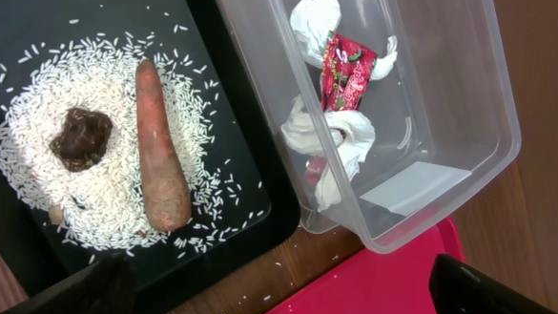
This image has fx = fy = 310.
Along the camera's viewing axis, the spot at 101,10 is 22.8 centimetres out.
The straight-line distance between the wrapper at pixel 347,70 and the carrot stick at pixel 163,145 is 17.1 centimetres.
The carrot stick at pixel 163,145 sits 22.7 centimetres from the camera.
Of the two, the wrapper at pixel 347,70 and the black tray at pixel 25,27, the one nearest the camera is the black tray.
